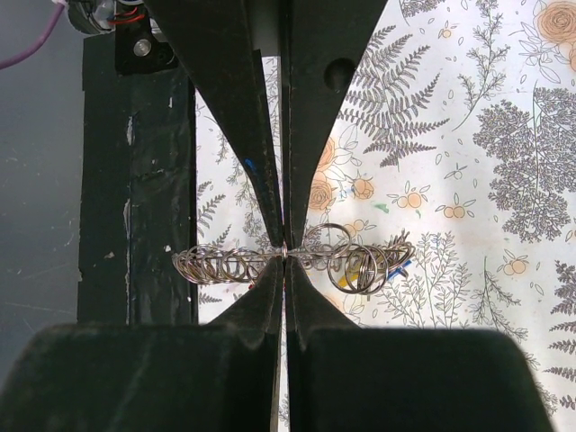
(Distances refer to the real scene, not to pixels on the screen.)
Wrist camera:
Between the spot at x=208, y=85 and the spot at x=481, y=131, what's the distance? Reply in plain English.
Answer: Straight-line distance, the spot at x=208, y=85 to the spot at x=481, y=131: 28.0 cm.
Next: depth of the spot at x=513, y=231 minus depth of the spot at x=131, y=397. Use a full sentence.
Answer: The difference in camera distance, the spot at x=513, y=231 minus the spot at x=131, y=397, is 25.1 cm.
camera to the spot at x=481, y=131 distance pls
Use a full sentence.
Answer: The spot at x=481, y=131 has a depth from the camera of 29.7 cm.
Would you say the spot at x=128, y=236 lies more than 20 cm from where the camera is?
Answer: Yes.
How much is the distance from the spot at x=513, y=231 to the spot at x=128, y=236? Use a full sentence.
Answer: The distance separating the spot at x=513, y=231 and the spot at x=128, y=236 is roughly 34.2 cm.
